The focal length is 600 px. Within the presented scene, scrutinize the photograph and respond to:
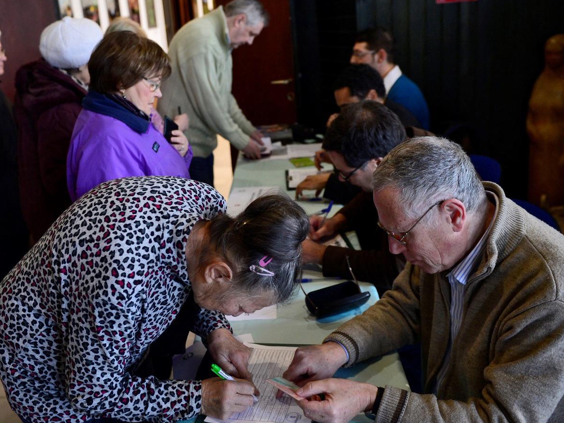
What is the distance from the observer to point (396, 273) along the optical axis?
2.13 metres

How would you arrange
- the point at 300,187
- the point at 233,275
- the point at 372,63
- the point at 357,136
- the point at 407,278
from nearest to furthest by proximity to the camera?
the point at 233,275, the point at 407,278, the point at 357,136, the point at 300,187, the point at 372,63

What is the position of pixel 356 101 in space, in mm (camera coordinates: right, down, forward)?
(401, -593, 3247)

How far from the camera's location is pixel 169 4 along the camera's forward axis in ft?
24.6

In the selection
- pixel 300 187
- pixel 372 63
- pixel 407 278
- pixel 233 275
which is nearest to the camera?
pixel 233 275

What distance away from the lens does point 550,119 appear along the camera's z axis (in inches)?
164

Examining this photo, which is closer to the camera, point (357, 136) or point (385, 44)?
point (357, 136)

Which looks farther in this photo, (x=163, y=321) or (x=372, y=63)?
(x=372, y=63)

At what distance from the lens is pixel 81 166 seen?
2.11 metres

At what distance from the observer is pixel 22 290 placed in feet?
4.52

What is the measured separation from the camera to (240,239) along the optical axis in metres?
1.32

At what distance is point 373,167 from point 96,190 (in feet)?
3.67

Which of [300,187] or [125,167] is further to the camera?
[300,187]

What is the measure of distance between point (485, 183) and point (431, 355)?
0.49 meters

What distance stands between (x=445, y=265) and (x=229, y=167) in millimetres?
5929

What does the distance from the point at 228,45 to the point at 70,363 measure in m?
3.05

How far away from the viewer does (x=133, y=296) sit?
4.20ft

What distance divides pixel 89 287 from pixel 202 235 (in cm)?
28

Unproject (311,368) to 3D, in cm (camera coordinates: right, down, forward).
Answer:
(8, 41, 157)

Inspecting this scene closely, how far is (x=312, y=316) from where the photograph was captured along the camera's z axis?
195 cm

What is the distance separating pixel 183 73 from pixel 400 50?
163 centimetres

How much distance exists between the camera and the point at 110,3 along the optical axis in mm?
5800

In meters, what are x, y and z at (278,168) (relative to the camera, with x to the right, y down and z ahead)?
(-0.02, -0.28, 3.88)
